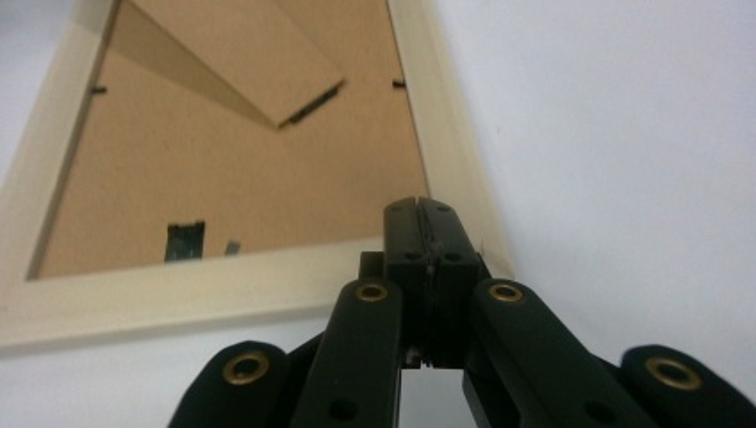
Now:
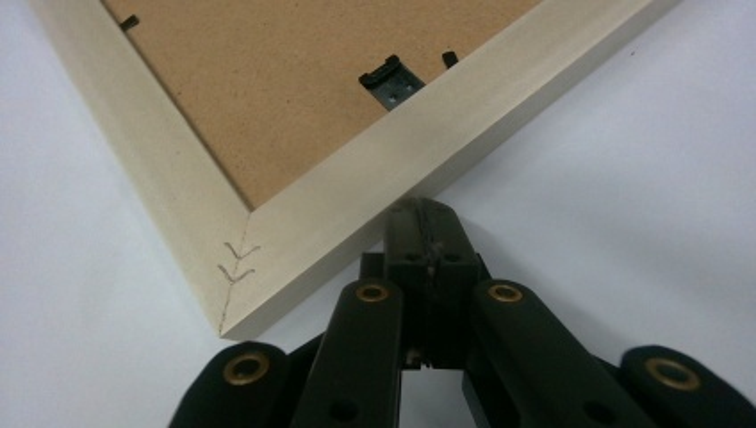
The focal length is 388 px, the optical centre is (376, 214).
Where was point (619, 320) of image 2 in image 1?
hidden
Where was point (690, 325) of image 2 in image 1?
hidden
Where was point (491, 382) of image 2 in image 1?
on the gripper
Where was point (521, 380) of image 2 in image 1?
on the gripper
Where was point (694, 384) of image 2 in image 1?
on the gripper
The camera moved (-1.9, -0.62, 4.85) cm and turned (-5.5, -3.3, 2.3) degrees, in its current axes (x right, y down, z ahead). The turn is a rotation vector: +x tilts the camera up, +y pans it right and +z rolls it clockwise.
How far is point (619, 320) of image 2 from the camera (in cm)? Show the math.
Match in image 1: hidden, so can't triangulate
Depth ≈ 11.0 cm
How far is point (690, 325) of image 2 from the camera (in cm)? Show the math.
Match in image 1: hidden, so can't triangulate
Depth ≈ 10.6 cm
